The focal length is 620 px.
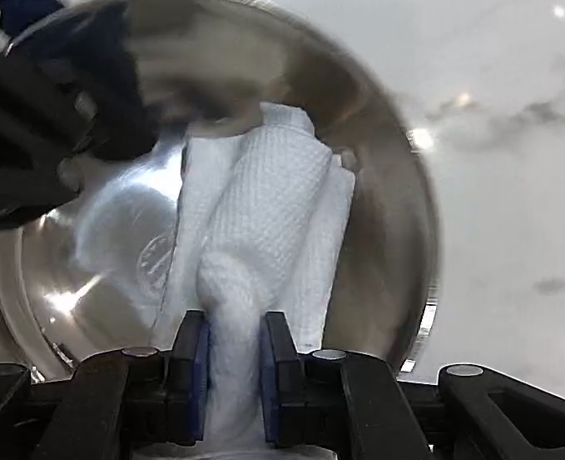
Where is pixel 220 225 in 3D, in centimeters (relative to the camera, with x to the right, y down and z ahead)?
(-1.4, -0.1, 14.2)

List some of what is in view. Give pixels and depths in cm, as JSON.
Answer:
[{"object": "cloth", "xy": [273, 200], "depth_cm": 14.2}, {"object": "bowl", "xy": [323, 82], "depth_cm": 15.2}]

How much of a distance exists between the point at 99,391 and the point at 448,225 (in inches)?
7.57

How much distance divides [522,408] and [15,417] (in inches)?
2.80

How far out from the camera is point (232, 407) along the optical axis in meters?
0.127

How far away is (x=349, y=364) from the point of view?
9.9 cm

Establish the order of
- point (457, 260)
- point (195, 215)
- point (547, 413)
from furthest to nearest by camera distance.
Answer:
point (457, 260) → point (195, 215) → point (547, 413)

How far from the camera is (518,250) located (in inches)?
10.05

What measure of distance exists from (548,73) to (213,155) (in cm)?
20.4

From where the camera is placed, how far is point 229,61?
5.89 inches

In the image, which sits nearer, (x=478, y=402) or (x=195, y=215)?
(x=478, y=402)

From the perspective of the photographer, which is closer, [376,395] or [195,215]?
[376,395]

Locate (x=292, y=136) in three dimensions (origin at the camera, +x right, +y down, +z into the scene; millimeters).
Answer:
(2, -22, 146)

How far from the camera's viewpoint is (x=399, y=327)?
5.93 inches

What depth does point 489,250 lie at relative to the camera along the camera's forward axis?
25.2 cm

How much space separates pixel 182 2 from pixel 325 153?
0.050m

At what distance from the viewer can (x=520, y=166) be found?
265 millimetres

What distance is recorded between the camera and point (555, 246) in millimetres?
261
